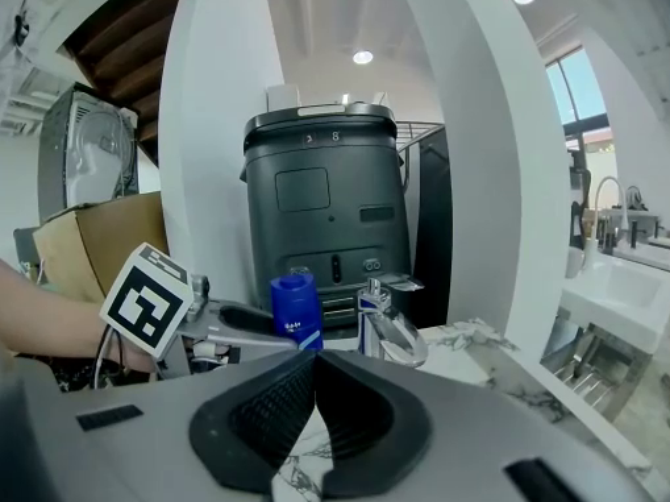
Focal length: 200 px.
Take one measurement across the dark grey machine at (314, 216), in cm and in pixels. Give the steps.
True span ≈ 50.4 cm
Opposite edges: (250, 224), (403, 207)
Span in the image = √((403 - 250)² + (224 - 207)²) = 154 px
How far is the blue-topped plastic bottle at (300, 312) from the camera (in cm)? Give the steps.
True span ≈ 5.2 cm
Opposite edges: (274, 315), (320, 310)
Span in the image = √((320 - 274)² + (315 - 310)²) = 46 px
Distance from the camera = focal length × true span / span in the image = 200 × 5.2 / 46 = 22.6 cm
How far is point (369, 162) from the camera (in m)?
0.57
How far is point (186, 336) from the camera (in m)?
0.14
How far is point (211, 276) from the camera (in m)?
0.62
